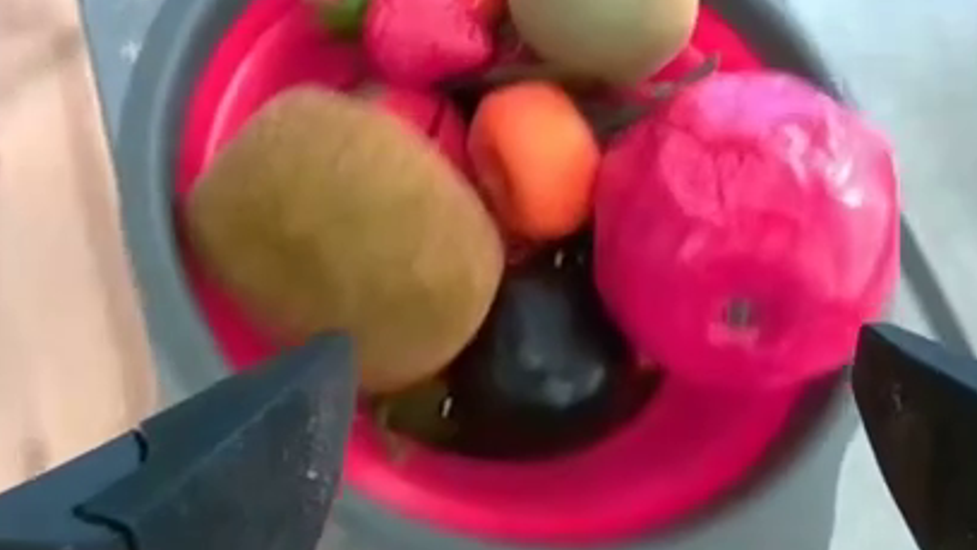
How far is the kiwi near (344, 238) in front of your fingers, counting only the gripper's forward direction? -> 5.6 cm
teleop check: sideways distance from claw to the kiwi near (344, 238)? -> 5.3 cm to the left
